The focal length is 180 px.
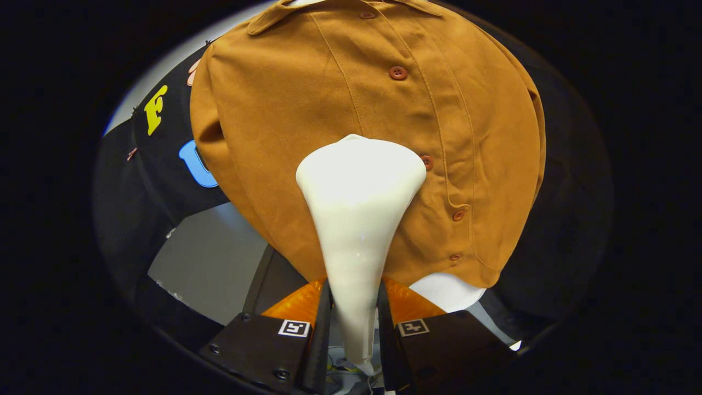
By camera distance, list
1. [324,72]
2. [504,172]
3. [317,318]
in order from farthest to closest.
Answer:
1. [504,172]
2. [324,72]
3. [317,318]

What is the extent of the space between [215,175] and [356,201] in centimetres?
16.3

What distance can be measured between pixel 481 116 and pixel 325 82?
5.80 inches

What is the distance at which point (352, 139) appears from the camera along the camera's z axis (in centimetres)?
13.8

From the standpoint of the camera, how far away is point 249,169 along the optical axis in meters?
0.147

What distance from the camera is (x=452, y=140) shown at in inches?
5.20

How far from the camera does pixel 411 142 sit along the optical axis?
0.136 meters

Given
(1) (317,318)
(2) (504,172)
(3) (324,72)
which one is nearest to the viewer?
(1) (317,318)

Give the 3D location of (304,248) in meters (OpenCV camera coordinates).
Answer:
(-0.052, 0.052, 0.177)

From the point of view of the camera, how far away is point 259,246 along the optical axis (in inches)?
8.06

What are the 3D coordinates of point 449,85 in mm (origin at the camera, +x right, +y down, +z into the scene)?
(85, -123, 108)

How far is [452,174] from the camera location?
14.7 centimetres

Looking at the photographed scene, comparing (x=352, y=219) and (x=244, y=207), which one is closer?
(x=352, y=219)

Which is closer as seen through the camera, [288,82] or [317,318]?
[317,318]

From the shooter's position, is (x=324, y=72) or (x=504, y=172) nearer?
(x=324, y=72)

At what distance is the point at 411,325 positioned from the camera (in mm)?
63

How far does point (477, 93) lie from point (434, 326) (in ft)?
0.690

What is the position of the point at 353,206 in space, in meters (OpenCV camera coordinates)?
(-0.001, 0.001, 0.124)

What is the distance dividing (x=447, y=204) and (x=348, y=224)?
0.102 m

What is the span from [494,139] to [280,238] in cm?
25.4

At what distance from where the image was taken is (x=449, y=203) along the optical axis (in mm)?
158

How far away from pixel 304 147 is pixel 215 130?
112mm

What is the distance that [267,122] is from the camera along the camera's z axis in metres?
0.131
